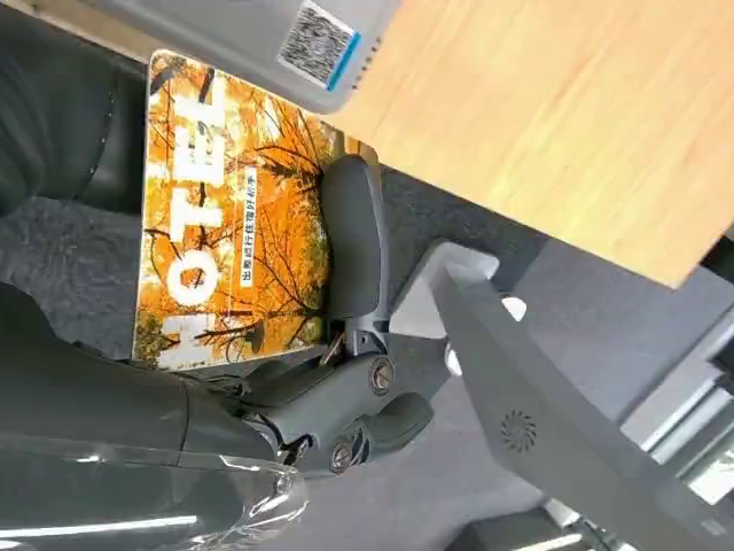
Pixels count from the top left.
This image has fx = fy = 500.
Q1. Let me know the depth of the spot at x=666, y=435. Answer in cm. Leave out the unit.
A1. 347.7

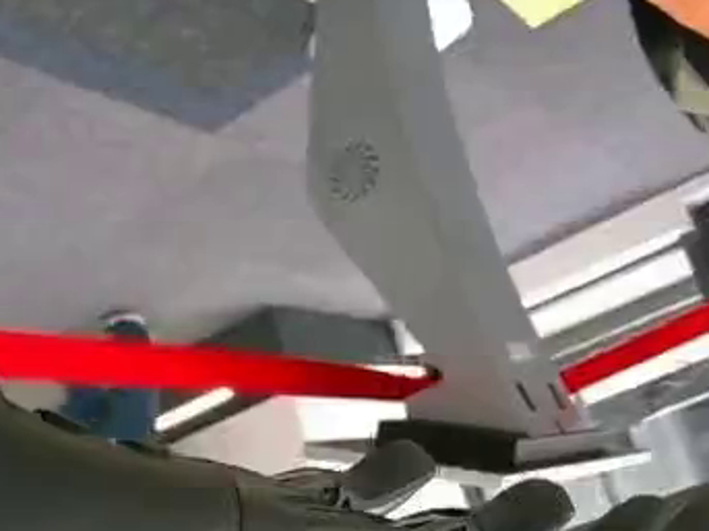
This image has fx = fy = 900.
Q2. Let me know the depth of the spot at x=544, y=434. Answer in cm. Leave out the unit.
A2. 122.3

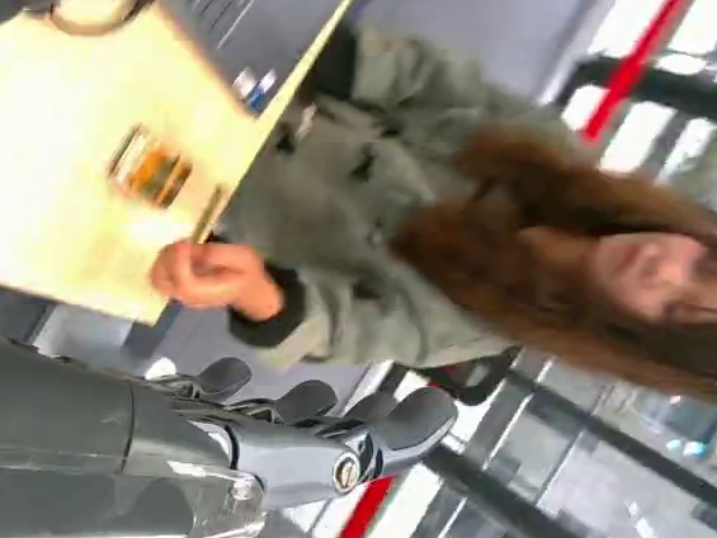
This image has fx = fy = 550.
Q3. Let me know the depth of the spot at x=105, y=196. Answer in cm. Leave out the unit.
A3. 51.2

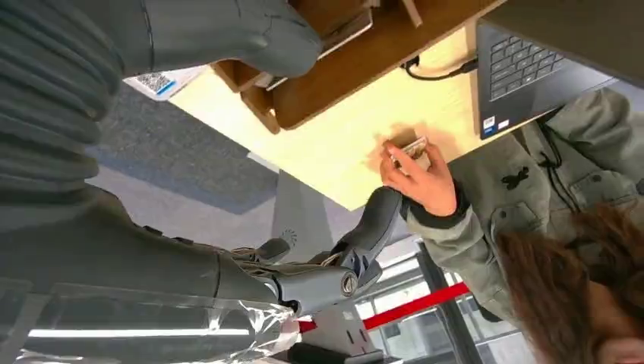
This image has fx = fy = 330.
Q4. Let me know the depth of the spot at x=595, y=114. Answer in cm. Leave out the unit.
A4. 72.2

